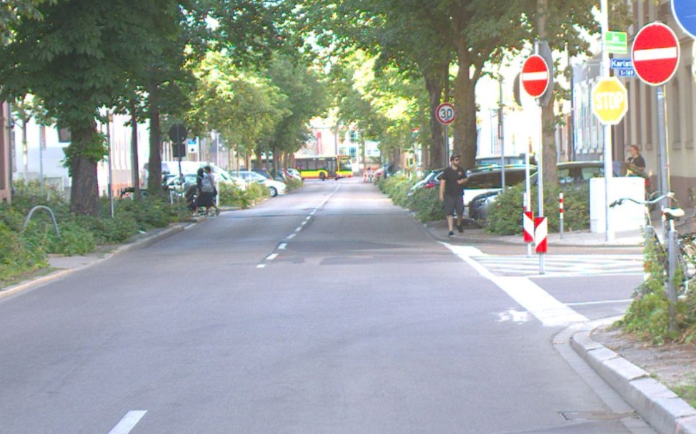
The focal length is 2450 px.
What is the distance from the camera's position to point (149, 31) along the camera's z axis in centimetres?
5237

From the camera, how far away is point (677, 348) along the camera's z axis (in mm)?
18636

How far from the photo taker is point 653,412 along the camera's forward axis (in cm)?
1587

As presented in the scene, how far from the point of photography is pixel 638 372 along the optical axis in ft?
57.0

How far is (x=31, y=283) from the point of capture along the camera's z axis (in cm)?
3372

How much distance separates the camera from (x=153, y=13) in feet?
172

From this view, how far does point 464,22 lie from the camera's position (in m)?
64.2

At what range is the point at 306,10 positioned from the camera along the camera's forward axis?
77.7 m
